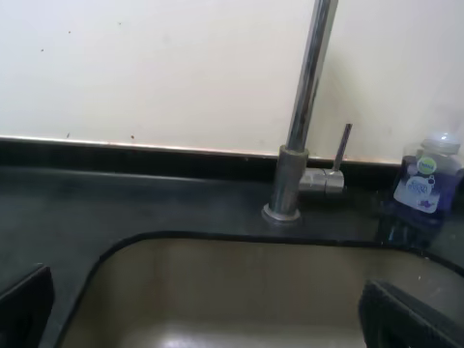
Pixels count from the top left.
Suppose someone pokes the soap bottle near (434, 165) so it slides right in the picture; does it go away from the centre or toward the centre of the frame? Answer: away from the centre
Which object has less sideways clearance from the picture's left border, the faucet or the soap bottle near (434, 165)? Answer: the faucet
